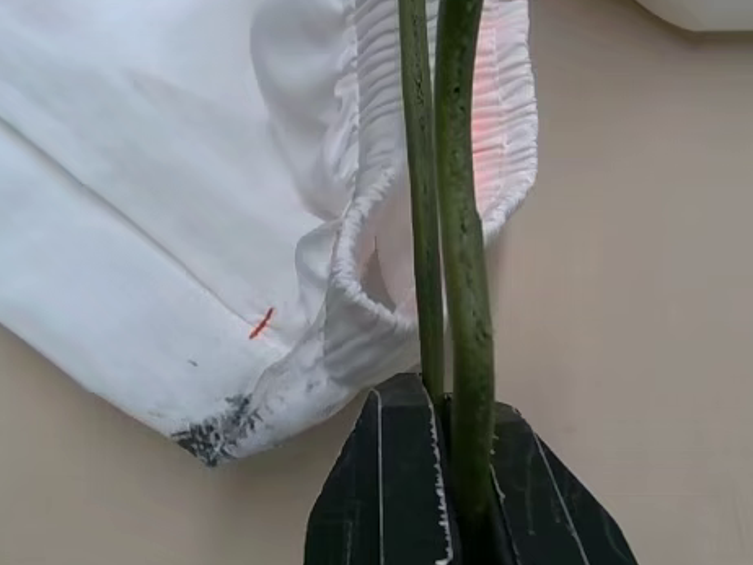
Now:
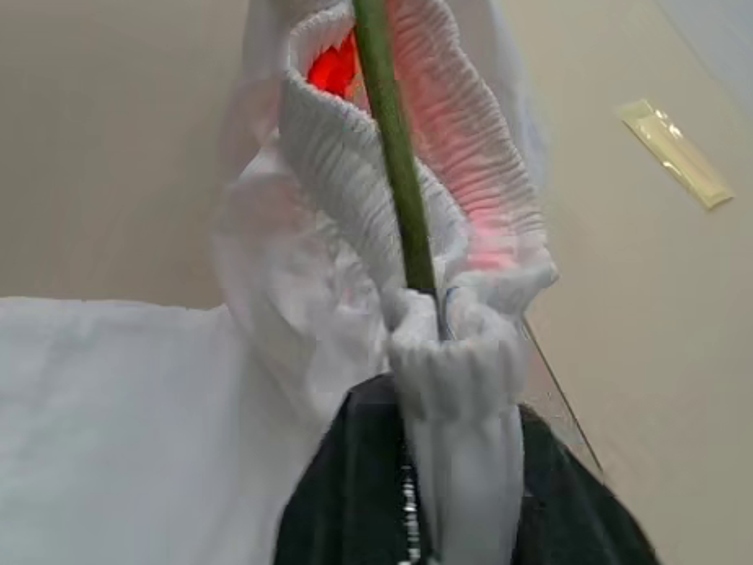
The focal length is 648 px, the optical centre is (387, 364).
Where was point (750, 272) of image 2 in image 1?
out of view
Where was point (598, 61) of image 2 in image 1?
out of view
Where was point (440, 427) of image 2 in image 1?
moved
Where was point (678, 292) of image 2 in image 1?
out of view
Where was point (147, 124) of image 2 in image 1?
out of view
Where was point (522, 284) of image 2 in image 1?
moved
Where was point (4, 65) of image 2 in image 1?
out of view
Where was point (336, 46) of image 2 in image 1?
out of view
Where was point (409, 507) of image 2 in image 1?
on the gripper
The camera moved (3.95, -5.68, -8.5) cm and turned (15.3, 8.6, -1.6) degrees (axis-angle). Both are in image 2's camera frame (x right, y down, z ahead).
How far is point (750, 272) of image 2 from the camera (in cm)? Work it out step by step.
In image 1: out of view, so can't triangulate
Depth ≈ 50.4 cm
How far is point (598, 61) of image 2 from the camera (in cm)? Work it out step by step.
In image 1: out of view, so can't triangulate
Depth ≈ 58.2 cm
